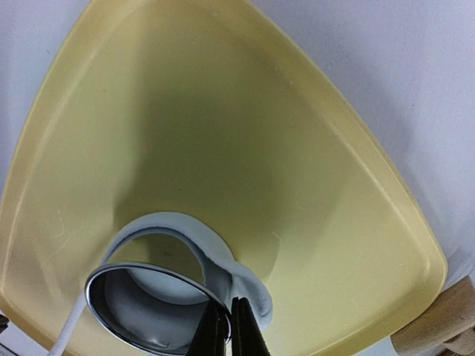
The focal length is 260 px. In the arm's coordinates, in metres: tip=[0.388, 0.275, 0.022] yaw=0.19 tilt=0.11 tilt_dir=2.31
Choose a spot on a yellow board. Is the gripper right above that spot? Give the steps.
Yellow board: pixel (175, 105)
Going straight down, the gripper lands at: (237, 306)
Error right in the picture ≈ -0.023 m
Error up in the picture ≈ 0.074 m
Picture right, in the arm's axes = (cos(yaw), sin(yaw)) = (cos(0.19), sin(0.19)) = (0.982, 0.189)
Picture up, in the arm's axes = (-sin(yaw), cos(yaw)) = (-0.189, 0.982)
Move = error right · picture right + error up · picture up = -0.023 · (0.982, 0.189) + 0.074 · (-0.189, 0.982) = (-0.037, 0.068) m
Target = tip + move = (0.388, 0.275) + (-0.037, 0.068) = (0.351, 0.343) m
Length of the move = √((-0.037)² + 0.068²) = 0.077 m
Lined up (within 0.02 m)? 0.077 ≥ 0.02, so no
